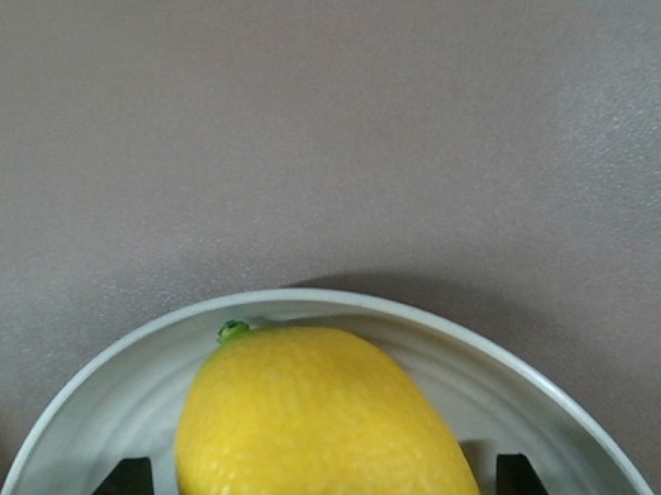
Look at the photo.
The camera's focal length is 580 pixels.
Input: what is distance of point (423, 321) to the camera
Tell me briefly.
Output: The photo places point (423, 321) at a depth of 154 mm.
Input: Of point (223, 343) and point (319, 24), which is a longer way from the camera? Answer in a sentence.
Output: In this photo, of point (223, 343) and point (319, 24), the more distant one is point (319, 24).
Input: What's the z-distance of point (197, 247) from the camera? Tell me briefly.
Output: Point (197, 247) is at a depth of 182 mm.
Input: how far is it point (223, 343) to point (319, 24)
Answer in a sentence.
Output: The actual distance between point (223, 343) and point (319, 24) is close to 96 mm.
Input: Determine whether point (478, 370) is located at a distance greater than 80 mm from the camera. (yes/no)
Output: Yes
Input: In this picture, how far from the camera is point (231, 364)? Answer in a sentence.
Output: The estimated depth of point (231, 364) from the camera is 135 mm.
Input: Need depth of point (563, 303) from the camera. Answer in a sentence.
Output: The estimated depth of point (563, 303) from the camera is 154 mm.
